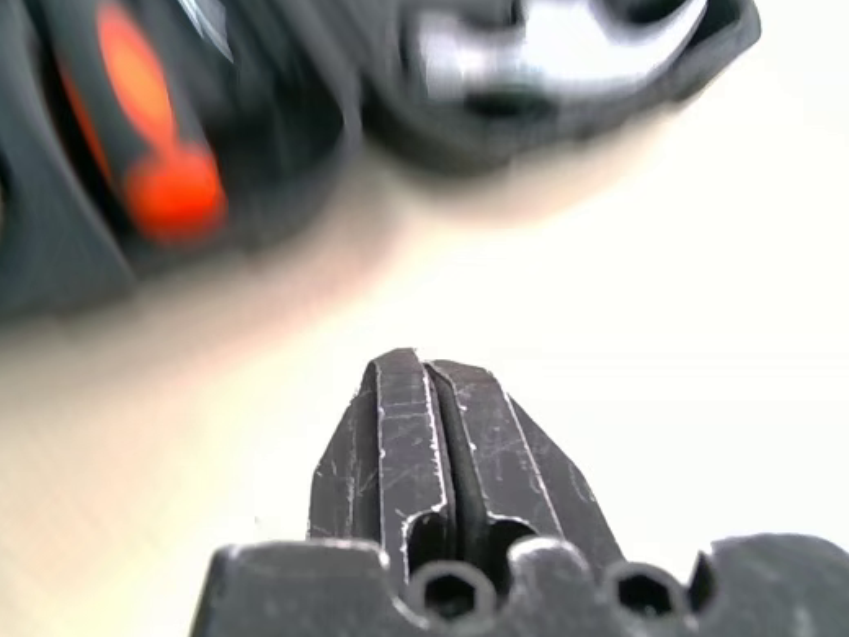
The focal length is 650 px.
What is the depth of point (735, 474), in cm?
16.3
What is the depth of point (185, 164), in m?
0.145
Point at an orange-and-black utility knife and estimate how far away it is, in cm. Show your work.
Location: (144, 134)
Endpoints: (79, 122), (167, 75)
Size in pixels = √((167 - 79)² + (122 - 75)²) = 100 px
Real size ≈ 2.3 cm
Distance = focal length · real size / size in pixels = 650 · 2.3 / 100 = 14.9 cm
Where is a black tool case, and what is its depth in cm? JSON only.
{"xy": [322, 74], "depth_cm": 16.0}
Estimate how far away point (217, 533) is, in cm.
13.5
